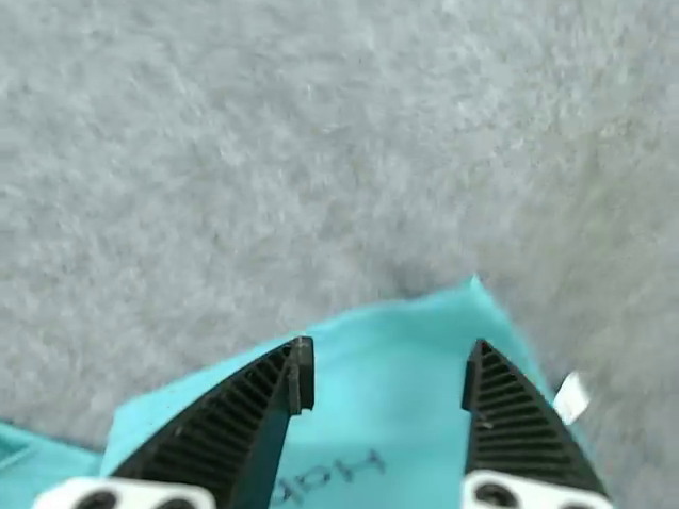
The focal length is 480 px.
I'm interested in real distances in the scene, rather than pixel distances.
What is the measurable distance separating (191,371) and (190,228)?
54 mm

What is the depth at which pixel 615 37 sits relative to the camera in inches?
6.51

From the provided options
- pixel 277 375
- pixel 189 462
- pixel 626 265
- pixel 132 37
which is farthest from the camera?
pixel 626 265

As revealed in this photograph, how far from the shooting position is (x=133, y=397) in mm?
183

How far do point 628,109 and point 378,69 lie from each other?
0.09m

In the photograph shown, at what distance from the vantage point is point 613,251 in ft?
0.60

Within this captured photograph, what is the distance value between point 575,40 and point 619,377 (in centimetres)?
12.7

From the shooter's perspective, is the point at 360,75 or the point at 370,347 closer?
the point at 360,75

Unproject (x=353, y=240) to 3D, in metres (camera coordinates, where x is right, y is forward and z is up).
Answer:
(0.005, 0.175, 0.005)

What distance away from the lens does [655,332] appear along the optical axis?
0.625 feet

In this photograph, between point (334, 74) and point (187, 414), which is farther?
point (334, 74)

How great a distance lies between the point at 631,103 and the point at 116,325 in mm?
199

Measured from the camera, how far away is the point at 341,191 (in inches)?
6.71

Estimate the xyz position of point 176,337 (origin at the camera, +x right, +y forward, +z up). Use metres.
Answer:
(-0.060, 0.178, -0.030)

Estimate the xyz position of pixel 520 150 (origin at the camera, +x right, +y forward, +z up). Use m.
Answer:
(0.063, 0.172, 0.036)

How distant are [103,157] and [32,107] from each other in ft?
0.09

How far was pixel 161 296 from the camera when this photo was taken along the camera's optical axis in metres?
0.17

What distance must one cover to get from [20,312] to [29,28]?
0.10m

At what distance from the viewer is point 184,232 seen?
0.17 meters

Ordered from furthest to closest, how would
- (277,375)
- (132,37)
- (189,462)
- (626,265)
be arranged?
(626,265)
(132,37)
(277,375)
(189,462)

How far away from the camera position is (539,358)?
0.19 metres

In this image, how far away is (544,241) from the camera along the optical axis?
0.589ft

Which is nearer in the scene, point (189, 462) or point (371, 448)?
point (189, 462)
